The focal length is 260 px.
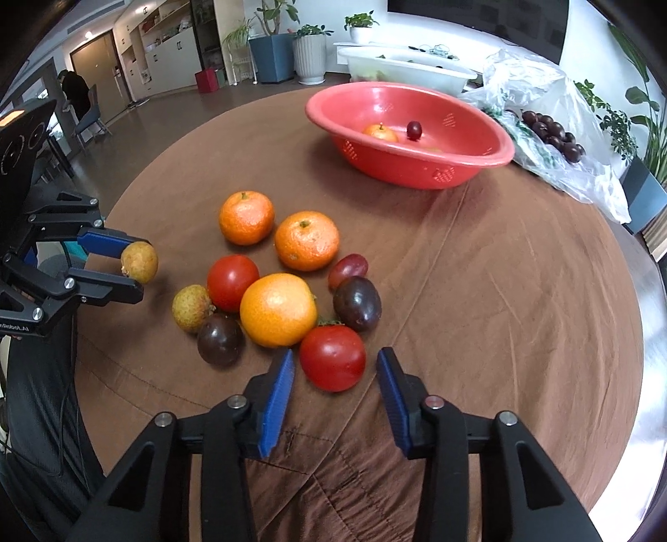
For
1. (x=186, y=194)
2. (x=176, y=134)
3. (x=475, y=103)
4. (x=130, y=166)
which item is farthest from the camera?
(x=176, y=134)

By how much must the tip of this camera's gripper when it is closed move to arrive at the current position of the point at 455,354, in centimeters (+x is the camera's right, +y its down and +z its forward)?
(6.9, 0.1, 0.3)

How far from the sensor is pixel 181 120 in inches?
62.43

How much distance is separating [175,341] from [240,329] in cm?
5.4

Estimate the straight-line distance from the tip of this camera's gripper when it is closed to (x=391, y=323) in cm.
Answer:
3.9

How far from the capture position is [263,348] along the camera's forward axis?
137mm

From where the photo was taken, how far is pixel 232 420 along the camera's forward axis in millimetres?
68

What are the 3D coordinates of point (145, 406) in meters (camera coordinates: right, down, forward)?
(-0.118, 0.074, 0.115)

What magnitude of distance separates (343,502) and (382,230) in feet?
0.571

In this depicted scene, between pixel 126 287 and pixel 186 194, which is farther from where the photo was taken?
pixel 186 194

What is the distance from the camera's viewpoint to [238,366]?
0.131m

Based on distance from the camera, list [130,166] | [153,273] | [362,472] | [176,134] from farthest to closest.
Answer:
[176,134], [130,166], [153,273], [362,472]

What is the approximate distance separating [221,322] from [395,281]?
105 millimetres

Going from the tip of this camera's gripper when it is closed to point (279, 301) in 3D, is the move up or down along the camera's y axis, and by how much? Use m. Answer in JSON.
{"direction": "up", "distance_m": 0.031}

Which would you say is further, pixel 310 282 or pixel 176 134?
pixel 176 134

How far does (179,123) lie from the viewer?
5.104ft

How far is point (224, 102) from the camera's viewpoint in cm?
166.3

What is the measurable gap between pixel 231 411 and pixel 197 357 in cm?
7.9

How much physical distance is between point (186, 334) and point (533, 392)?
22.3 cm

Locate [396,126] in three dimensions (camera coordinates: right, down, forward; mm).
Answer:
(75, -196, 256)

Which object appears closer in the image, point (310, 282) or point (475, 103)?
point (310, 282)

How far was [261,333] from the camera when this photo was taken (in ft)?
0.380

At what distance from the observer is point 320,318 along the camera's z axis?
14.5cm

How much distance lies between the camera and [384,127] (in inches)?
8.24

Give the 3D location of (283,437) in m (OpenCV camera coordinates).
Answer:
(-0.026, 0.075, 0.112)

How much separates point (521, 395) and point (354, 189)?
0.200 metres

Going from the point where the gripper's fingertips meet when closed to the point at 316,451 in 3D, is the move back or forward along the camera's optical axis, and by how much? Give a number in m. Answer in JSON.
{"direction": "back", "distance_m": 0.021}
